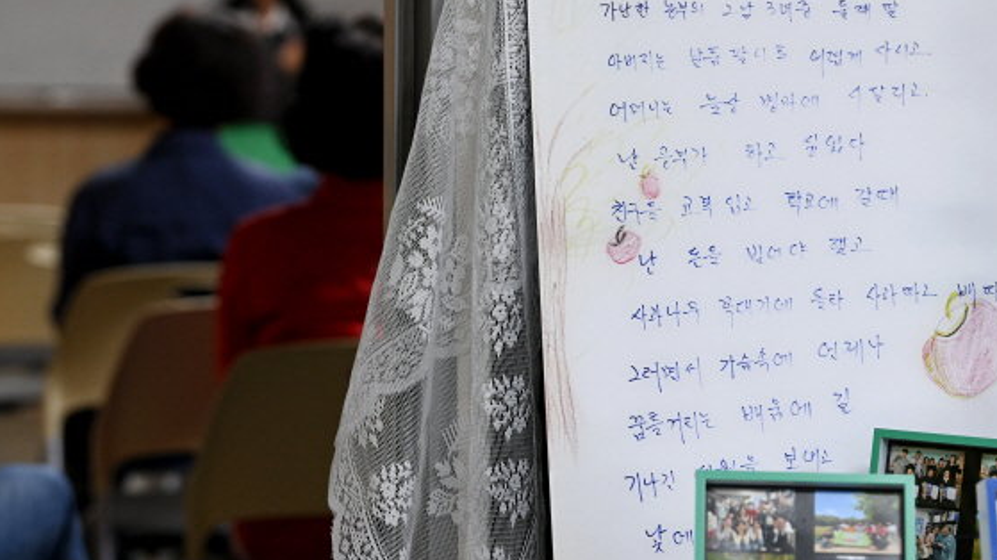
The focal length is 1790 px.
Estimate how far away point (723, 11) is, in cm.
187.8
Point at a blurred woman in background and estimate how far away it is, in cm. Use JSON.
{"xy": [270, 24], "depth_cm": 479.3}
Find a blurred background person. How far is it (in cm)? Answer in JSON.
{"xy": [170, 177], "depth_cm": 299.1}
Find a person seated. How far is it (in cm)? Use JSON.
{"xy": [309, 270], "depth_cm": 241.4}
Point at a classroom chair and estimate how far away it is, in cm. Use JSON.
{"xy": [106, 337], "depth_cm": 293.8}
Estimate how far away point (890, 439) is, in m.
1.840
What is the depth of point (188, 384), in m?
2.722
